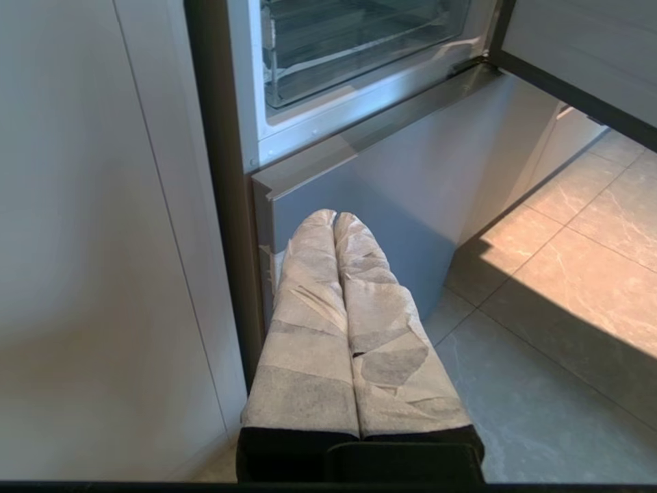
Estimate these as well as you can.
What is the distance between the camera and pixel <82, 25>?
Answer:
~0.380 m
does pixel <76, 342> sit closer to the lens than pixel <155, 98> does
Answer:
No
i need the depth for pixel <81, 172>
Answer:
~0.451 m
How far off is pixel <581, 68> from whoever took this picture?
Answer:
~0.779 m
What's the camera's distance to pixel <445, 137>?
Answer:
~0.834 m
